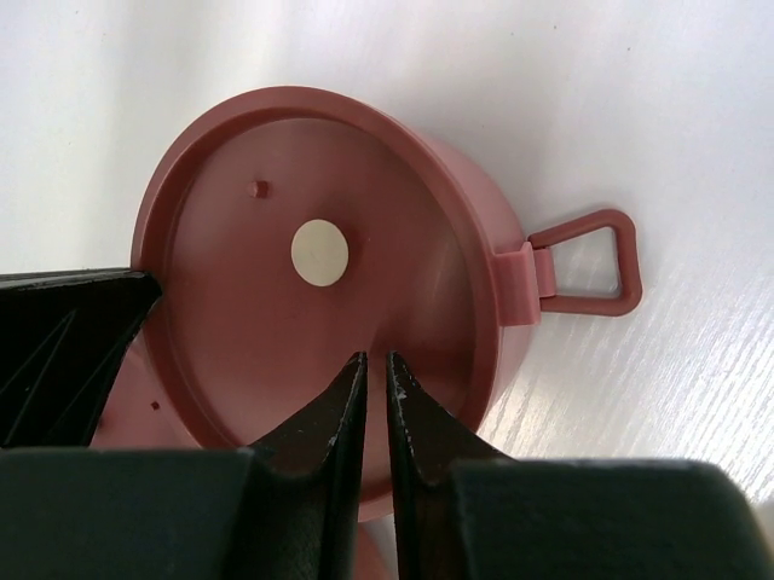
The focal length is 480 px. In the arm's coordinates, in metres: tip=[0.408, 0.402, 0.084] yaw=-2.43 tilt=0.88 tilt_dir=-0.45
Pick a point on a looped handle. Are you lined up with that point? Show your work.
Looped handle: at (617, 220)
Going straight down, the gripper lands at: (378, 356)
Offset right in the picture ≈ 0.068 m
Offset up in the picture ≈ 0.045 m
Picture right, in the arm's axes = (cos(yaw), sin(yaw)) = (cos(-2.43), sin(-2.43)) = (-0.757, -0.653)
Picture up, in the arm's axes = (-sin(yaw), cos(yaw)) = (0.653, -0.757)
Move = offset right × picture right + offset up × picture up = 0.068 × (-0.757, -0.653) + 0.045 × (0.653, -0.757) = (-0.022, -0.078) m
Goal = tip + move = (0.408, 0.402) + (-0.022, -0.078) = (0.386, 0.324) m
Length of the move = √((-0.022)² + (-0.078)²) = 0.081 m
Lined up (within 0.02 m)? 0.081 ≥ 0.02, so no
